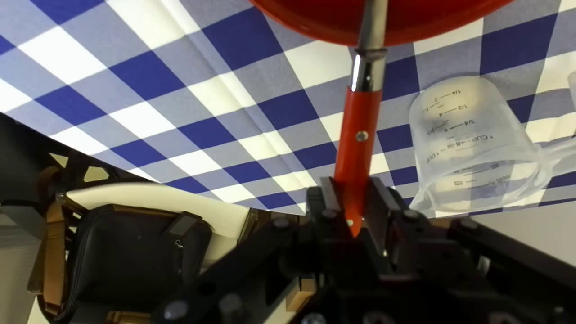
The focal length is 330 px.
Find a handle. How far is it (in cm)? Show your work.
Pixel: (362, 101)
Opposite edges: (336, 158), (370, 163)
Apparent size = sqrt((370 - 336)^2 + (163 - 158)^2) = 34 px
Actual size: about 1.5 cm
Distance from the camera = focal length * actual size / apparent size = 330 * 1.5 / 34 = 14.6 cm
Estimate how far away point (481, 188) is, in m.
0.238
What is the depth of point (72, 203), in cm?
79.4
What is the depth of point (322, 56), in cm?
24.8
